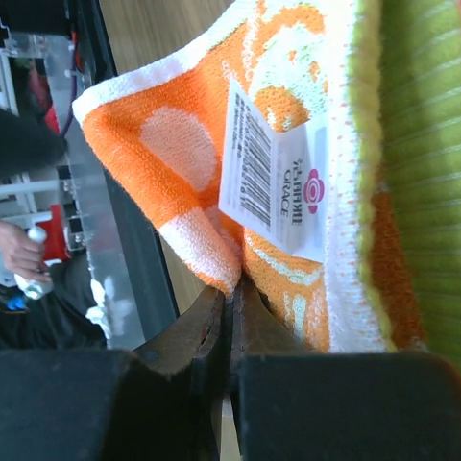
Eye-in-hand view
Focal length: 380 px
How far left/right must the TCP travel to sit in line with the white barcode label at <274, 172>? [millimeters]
right 13 millimeters

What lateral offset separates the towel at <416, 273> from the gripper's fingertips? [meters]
right 0.043 meters

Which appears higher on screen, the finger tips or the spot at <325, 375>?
the finger tips

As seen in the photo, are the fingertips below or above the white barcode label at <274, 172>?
below

